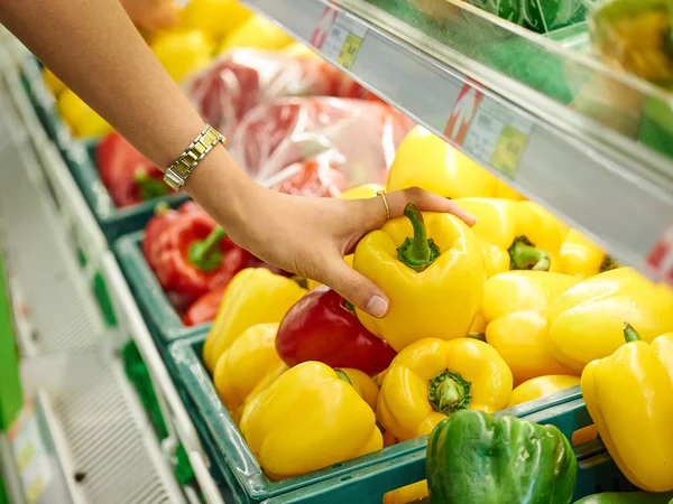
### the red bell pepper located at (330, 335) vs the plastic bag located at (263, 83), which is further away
plastic bag

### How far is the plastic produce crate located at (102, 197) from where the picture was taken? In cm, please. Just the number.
146.3

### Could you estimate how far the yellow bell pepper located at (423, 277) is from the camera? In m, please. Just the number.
0.928

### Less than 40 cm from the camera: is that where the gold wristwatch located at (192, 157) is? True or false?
False.

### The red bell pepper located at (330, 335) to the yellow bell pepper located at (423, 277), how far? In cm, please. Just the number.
10.2

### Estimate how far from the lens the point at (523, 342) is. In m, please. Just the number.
0.958

